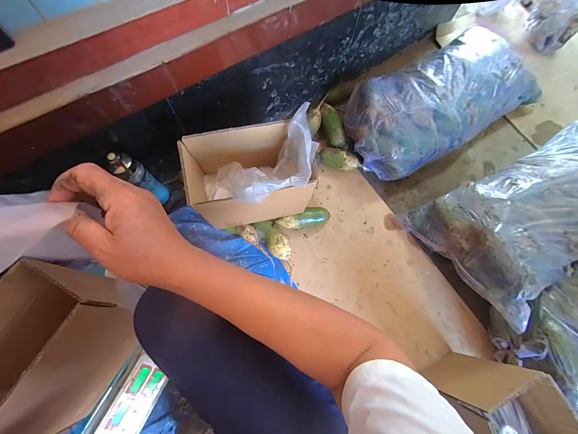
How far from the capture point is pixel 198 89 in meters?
0.624

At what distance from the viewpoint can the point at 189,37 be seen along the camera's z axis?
50.7 cm

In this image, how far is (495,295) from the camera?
0.592 metres

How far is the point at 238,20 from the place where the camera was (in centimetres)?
53.0

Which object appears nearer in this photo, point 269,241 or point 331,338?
point 331,338

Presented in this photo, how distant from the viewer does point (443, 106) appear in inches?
28.51

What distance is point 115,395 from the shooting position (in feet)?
1.916

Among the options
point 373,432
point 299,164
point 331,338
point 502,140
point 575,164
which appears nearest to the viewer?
point 373,432

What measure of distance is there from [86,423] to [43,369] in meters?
0.281

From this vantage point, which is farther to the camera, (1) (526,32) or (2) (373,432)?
(1) (526,32)

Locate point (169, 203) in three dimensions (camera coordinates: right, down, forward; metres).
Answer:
(-0.371, -0.043, 0.805)

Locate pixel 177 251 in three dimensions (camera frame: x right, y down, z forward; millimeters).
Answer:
(-96, 30, 224)

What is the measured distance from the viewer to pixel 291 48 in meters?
0.685

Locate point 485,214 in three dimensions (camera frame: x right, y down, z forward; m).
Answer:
(0.465, -0.005, 0.613)

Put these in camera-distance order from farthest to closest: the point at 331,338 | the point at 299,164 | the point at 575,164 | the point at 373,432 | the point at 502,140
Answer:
1. the point at 502,140
2. the point at 575,164
3. the point at 299,164
4. the point at 331,338
5. the point at 373,432

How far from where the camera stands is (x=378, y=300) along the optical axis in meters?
0.746

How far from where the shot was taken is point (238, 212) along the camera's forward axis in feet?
2.080

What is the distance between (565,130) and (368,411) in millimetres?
979

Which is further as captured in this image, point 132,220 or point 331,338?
point 331,338

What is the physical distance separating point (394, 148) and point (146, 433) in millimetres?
944

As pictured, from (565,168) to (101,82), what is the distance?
1.039 metres

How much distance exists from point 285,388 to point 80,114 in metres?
0.583

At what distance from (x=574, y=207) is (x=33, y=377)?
1051 mm
